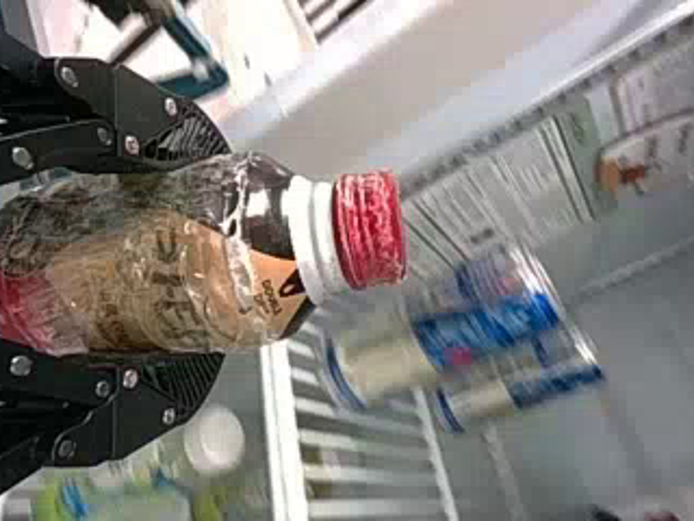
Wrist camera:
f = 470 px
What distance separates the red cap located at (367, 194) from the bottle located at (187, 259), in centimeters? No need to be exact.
~5 centimetres
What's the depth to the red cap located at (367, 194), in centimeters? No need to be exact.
Close to 12 centimetres.
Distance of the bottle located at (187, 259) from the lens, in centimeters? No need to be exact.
12 centimetres.
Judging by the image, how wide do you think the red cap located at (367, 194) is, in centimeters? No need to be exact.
I'd say 2 centimetres.
